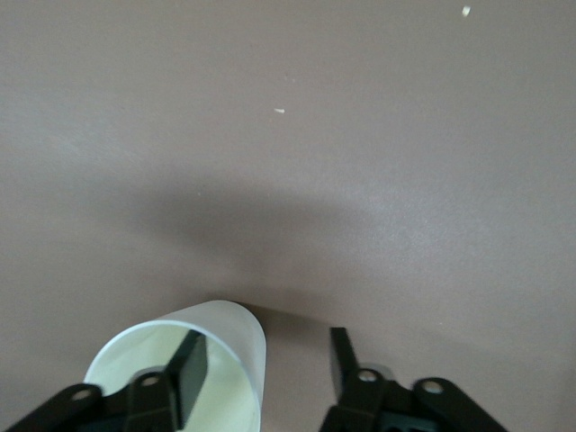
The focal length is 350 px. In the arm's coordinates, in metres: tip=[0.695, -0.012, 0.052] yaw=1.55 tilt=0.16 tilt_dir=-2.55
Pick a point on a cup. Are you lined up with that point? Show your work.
Cup: pixel (235, 335)
Going straight down, the gripper lands at: (280, 314)
Offset right in the picture ~ -0.013 m
Offset up in the picture ~ 0.007 m, after correcting for the viewing angle (in raw pixels, the point is below the landing spot)
Picture right, in the arm's axes = (cos(yaw), sin(yaw)) = (cos(1.55), sin(1.55)) = (0.021, 1.000)
Picture up, in the arm's axes = (-sin(yaw), cos(yaw)) = (-1.000, 0.021)
Move = offset right * picture right + offset up * picture up = -0.013 * (0.021, 1.000) + 0.007 * (-1.000, 0.021) = (-0.007, -0.013) m
Goal = tip + move = (0.695, -0.012) + (-0.007, -0.013) = (0.688, -0.025) m
Distance to move = sqrt((-0.007)**2 + (-0.013)**2) = 0.015 m
Lined up (within 0.02 m)? 0.015 < 0.02, so yes
